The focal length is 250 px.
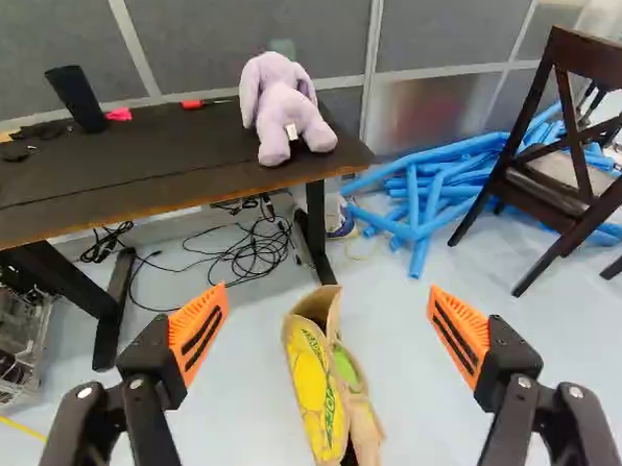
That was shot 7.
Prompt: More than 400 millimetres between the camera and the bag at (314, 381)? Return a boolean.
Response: True

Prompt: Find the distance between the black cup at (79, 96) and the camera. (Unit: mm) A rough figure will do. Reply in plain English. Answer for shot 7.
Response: It's roughly 708 millimetres from the lens.

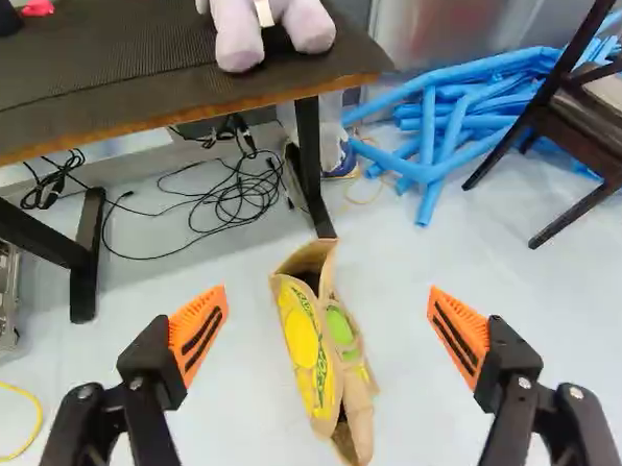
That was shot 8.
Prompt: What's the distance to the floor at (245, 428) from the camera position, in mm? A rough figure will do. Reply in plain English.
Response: About 699 millimetres from the camera.

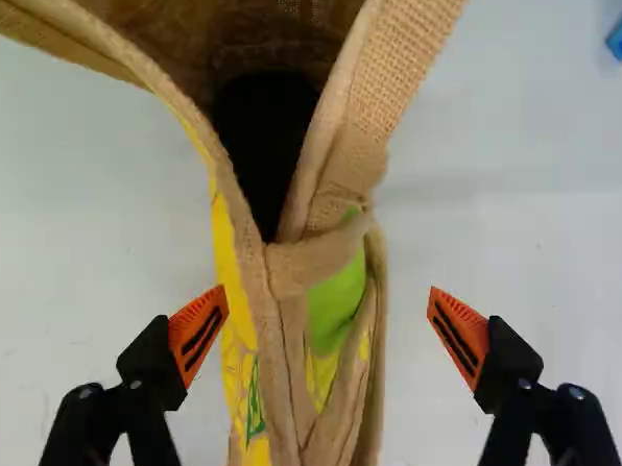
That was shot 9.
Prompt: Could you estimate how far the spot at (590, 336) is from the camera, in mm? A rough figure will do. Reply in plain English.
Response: The camera is 400 millimetres from the spot at (590, 336).

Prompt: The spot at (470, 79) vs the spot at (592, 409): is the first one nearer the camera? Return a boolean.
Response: False

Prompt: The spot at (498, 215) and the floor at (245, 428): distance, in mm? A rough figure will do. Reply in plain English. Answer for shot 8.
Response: Estimated: 1221 millimetres.

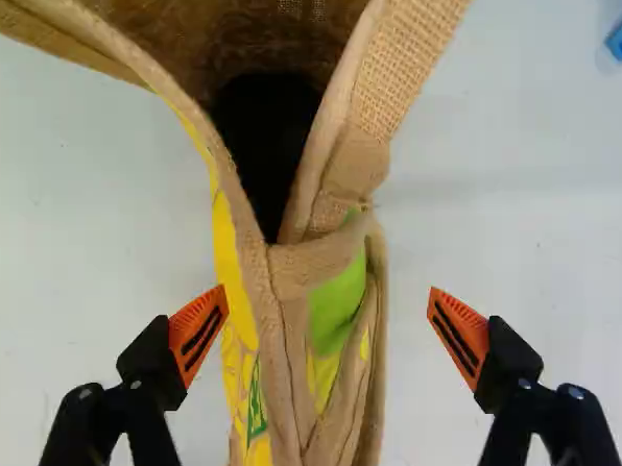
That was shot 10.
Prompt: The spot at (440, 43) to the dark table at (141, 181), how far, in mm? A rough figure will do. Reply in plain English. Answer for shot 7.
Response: It comes to 1386 millimetres.

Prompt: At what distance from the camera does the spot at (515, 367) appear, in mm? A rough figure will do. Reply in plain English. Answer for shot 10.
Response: Maybe 102 millimetres.

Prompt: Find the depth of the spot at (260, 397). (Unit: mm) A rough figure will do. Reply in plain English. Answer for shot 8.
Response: The spot at (260, 397) sits about 736 millimetres away.

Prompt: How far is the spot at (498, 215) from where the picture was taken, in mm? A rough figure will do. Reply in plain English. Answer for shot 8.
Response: Looks like 1023 millimetres.

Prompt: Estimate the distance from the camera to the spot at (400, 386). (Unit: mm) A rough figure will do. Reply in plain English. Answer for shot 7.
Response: The depth is 828 millimetres.

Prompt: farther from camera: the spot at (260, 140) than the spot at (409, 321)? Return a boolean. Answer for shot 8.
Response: True

